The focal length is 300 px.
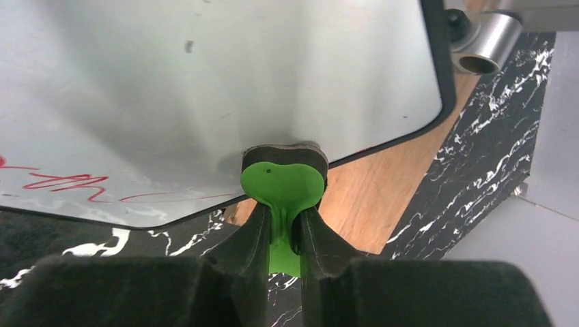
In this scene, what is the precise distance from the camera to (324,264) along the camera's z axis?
71mm

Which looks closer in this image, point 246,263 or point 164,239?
point 246,263

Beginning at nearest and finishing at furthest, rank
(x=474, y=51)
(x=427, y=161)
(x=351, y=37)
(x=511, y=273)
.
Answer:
(x=511, y=273) < (x=351, y=37) < (x=474, y=51) < (x=427, y=161)

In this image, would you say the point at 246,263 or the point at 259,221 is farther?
the point at 259,221

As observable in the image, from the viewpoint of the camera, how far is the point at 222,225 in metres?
0.249

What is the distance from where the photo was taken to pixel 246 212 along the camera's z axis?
0.240 metres

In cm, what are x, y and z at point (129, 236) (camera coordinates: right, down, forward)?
(-11.5, 5.0, 21.1)

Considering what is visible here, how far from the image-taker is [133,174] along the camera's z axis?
0.465 feet

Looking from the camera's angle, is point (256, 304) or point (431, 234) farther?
point (431, 234)

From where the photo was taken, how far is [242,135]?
12.5 cm

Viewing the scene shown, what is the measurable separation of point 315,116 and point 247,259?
0.210ft

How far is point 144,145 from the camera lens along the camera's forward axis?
0.403 ft

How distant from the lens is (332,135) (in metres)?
0.129

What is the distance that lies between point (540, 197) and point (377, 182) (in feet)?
1.686

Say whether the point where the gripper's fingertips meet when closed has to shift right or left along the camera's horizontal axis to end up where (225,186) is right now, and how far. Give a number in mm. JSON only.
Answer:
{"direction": "left", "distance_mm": 27}

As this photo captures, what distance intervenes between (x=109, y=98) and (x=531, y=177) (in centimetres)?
75.3

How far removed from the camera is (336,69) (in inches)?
4.00

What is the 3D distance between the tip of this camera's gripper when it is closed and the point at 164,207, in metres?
0.074

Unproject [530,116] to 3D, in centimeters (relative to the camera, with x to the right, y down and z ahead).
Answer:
(40.4, -8.5, 49.1)

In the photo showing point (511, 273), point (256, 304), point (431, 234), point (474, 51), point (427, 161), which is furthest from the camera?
point (431, 234)

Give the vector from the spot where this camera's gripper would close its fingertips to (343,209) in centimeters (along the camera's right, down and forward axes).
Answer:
(6.3, 2.7, 15.4)

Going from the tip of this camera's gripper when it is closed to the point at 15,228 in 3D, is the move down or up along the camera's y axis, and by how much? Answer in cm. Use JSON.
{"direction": "down", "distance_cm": 1.9}

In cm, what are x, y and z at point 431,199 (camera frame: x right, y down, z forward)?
(19.9, 4.7, 41.6)

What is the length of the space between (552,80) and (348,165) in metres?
0.444

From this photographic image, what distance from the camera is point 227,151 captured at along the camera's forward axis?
0.134 metres

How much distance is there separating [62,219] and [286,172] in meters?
0.151

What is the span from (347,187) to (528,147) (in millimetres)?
454
